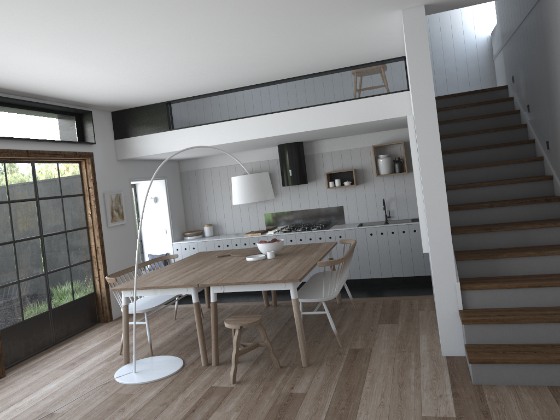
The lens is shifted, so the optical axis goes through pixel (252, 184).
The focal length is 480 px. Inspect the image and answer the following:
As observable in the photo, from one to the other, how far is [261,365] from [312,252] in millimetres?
1472

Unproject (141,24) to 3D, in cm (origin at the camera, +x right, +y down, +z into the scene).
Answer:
(-81, -117, 355)

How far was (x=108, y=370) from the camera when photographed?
4550mm

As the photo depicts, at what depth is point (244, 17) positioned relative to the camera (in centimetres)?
368

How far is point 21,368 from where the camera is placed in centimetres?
492

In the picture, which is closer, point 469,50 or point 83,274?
point 83,274

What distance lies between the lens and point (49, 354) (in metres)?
5.26

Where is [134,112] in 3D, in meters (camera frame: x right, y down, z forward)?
(-1.65, -1.00, 6.79)

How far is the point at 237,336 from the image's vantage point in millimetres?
3967

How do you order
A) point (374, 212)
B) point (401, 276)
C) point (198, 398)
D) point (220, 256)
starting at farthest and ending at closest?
point (374, 212), point (401, 276), point (220, 256), point (198, 398)

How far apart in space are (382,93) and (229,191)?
3.50 metres

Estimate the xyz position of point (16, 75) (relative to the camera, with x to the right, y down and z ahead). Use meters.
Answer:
(-2.20, -1.01, 4.50)

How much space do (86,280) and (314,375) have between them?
3.56 m

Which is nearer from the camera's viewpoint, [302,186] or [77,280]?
[77,280]

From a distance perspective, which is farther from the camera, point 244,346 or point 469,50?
point 469,50

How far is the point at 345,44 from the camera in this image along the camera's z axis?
4.78 m

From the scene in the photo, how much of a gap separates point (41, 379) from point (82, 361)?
0.44 metres

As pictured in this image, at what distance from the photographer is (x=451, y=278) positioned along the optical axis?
390 centimetres

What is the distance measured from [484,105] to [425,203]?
280cm

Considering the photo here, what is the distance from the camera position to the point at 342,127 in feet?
19.9

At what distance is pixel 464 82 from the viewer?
716 cm

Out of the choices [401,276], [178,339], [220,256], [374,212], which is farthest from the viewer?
[374,212]

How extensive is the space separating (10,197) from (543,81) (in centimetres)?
554
